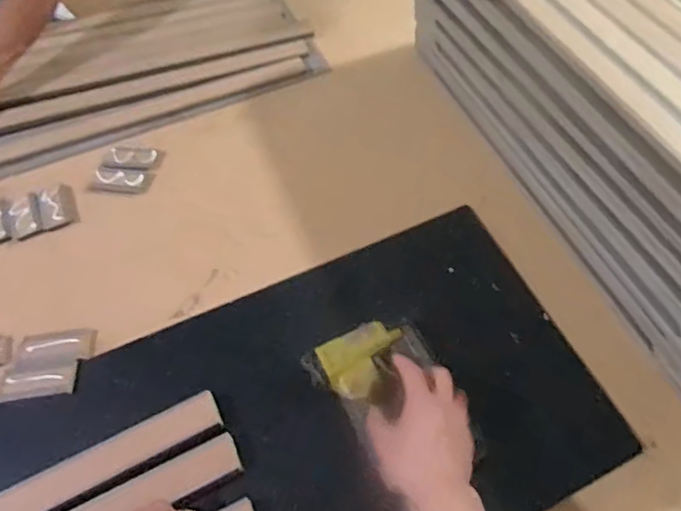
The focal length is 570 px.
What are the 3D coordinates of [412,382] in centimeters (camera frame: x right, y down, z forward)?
(7.5, 12.6, 58.7)

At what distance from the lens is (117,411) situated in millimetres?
700

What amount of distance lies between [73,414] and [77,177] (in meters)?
0.35

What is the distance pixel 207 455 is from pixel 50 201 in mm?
444

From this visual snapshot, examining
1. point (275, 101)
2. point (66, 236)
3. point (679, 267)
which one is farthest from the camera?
point (275, 101)

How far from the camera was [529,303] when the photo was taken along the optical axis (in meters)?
0.69

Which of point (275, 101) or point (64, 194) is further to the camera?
point (275, 101)

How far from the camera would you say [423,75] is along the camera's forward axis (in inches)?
37.22

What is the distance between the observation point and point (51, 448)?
2.244 ft

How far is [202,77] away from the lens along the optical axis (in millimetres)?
958

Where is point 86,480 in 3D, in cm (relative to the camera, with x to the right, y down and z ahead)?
(-25.7, 22.7, 63.2)

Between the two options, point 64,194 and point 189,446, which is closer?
point 189,446

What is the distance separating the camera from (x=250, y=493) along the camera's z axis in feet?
2.04

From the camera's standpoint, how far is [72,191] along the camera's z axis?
0.86 metres

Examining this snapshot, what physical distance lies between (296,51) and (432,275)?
50.6cm

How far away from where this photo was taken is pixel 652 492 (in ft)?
1.95

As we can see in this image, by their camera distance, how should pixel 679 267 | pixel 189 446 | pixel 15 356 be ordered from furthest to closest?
1. pixel 15 356
2. pixel 189 446
3. pixel 679 267

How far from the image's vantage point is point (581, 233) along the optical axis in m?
0.69

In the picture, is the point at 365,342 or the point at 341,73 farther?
the point at 341,73

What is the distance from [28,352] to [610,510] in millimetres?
675

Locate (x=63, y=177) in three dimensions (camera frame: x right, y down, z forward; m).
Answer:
(-0.404, -0.119, 0.862)

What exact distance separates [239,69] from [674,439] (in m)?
0.83

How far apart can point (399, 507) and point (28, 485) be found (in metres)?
0.38
